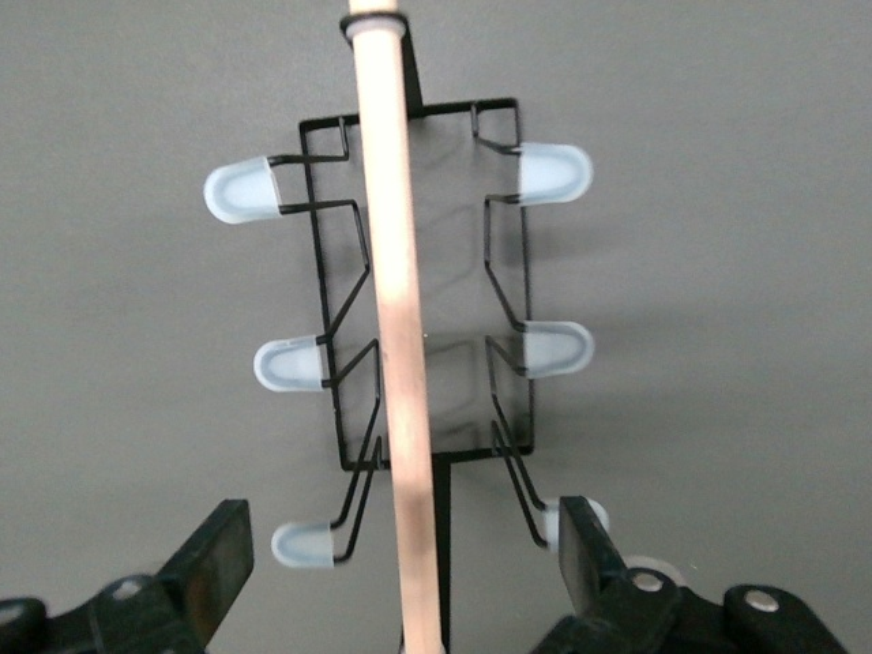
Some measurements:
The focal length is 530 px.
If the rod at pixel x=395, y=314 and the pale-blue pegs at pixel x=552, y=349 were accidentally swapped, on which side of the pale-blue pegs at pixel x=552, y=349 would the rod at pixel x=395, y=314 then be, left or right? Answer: right
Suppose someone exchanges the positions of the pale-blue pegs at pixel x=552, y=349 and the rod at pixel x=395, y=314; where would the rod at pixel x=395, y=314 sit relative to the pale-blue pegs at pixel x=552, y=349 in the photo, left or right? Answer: right
